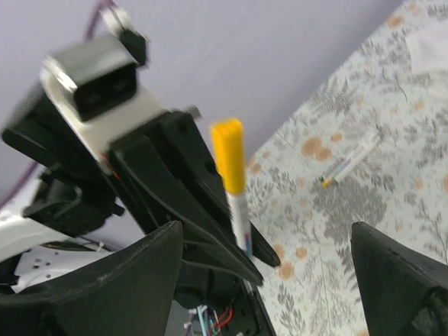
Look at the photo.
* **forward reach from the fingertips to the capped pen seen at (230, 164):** 2.1 cm
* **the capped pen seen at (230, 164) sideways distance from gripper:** Left: 1.6 cm
